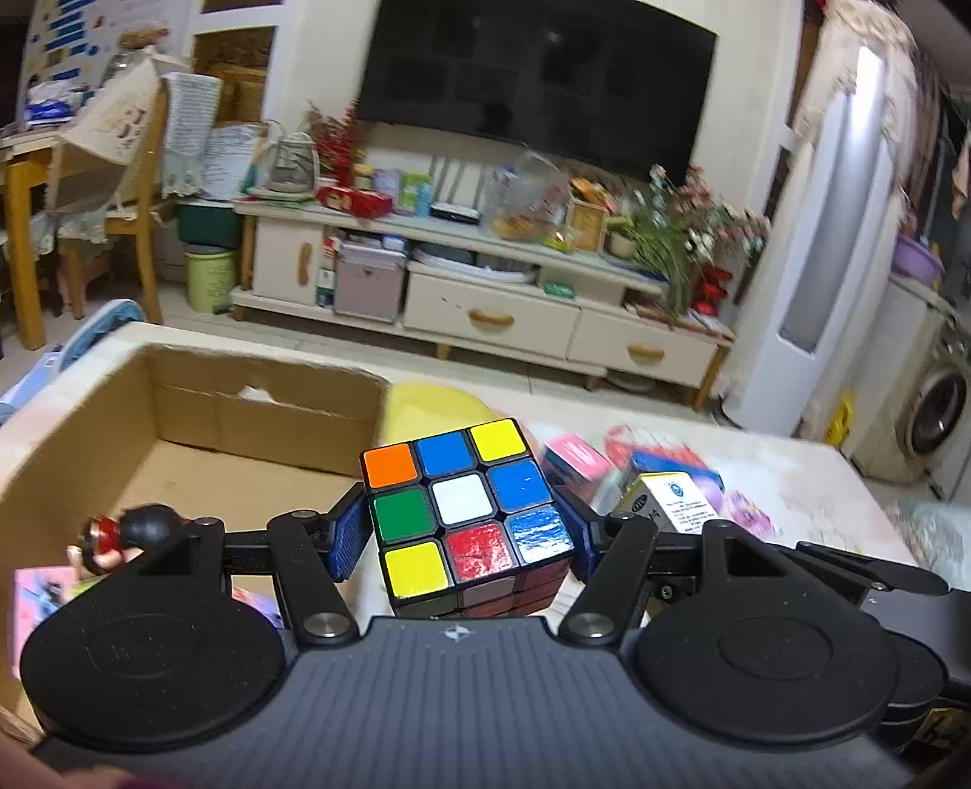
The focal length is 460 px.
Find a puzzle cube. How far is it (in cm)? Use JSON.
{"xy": [469, 508], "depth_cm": 11.7}
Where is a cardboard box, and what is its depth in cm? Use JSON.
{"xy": [181, 395], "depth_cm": 31.7}
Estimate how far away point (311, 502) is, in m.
0.324
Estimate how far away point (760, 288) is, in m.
1.275
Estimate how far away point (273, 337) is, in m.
1.381
